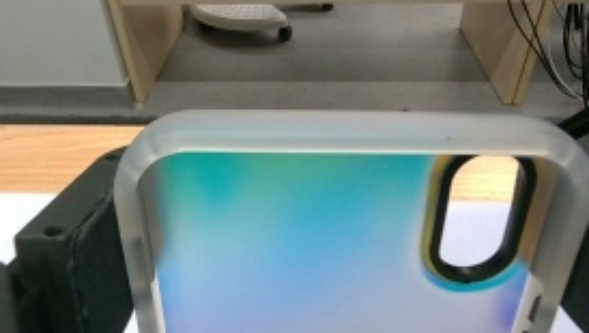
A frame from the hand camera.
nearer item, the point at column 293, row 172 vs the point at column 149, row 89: the point at column 293, row 172
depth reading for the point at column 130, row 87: 146.1 centimetres
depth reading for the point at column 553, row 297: 7.9 centimetres
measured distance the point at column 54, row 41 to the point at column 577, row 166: 152.8 centimetres
